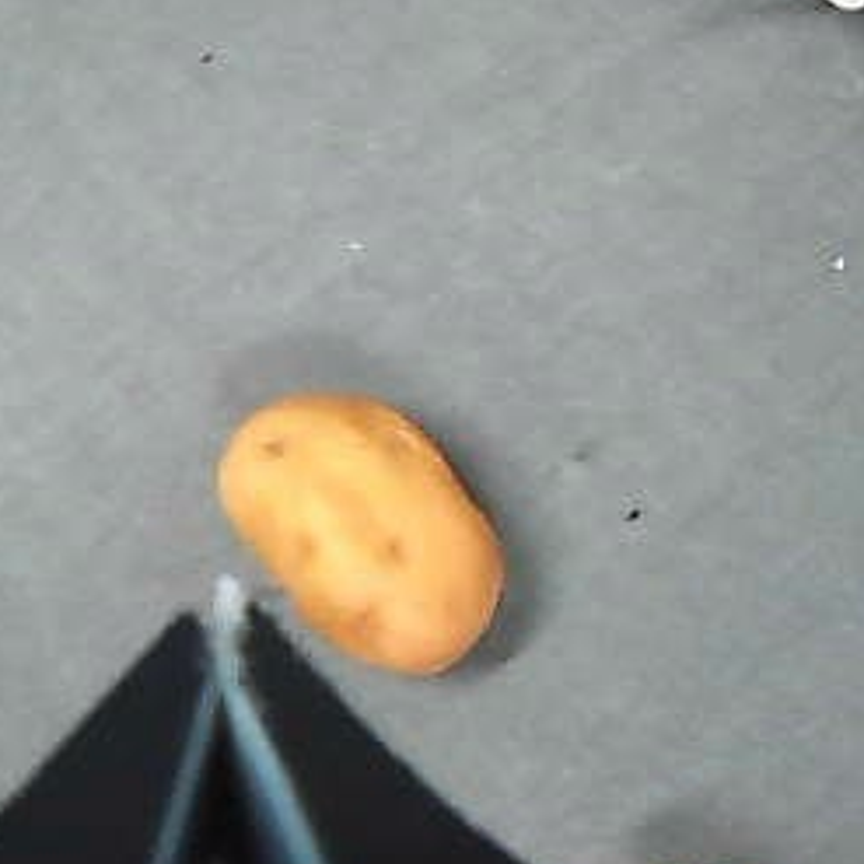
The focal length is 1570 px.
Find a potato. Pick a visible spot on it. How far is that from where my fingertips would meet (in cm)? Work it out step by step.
Where the fingertips would meet: at (240, 723), depth ≈ 12.3 cm
Potato: at (351, 505), depth ≈ 43.9 cm
Ahead = object depth - fingertip depth = 43.9 - 12.3 = 31.6 cm
Right of the fingertips ≈ 3.4 cm
Down from the fingertips ≈ 1.5 cm
Straight-line distance = sqrt(ahead^2 + right^2 + down^2) = sqrt(31.6^2 + 3.4^2 + 1.5^2) = 31.8 cm
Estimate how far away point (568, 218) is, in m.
0.531
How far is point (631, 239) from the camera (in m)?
0.528
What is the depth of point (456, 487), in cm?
45.1
